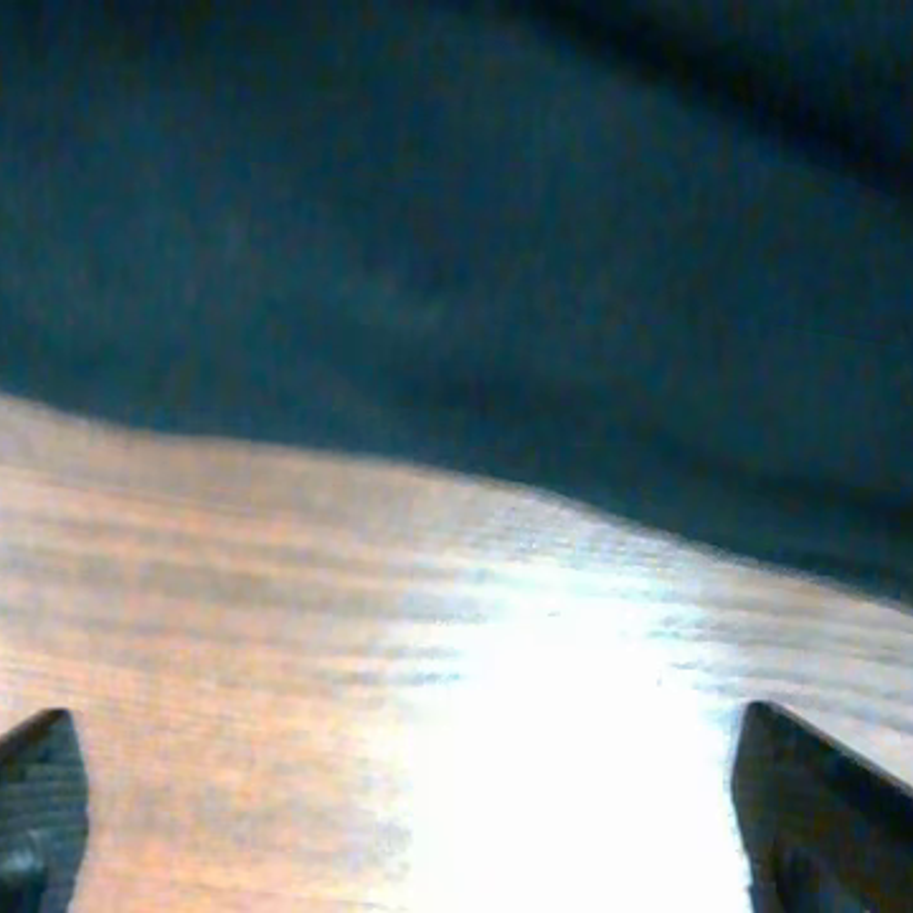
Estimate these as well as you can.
[INFO] the black garment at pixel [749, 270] axial distance ahead of gripper: 0.080 m
[INFO] the black garment lateral position vs fingertips: 0.062 m right
[INFO] wrist-cam vertical offset from the tool axis to the black garment: 0.037 m up
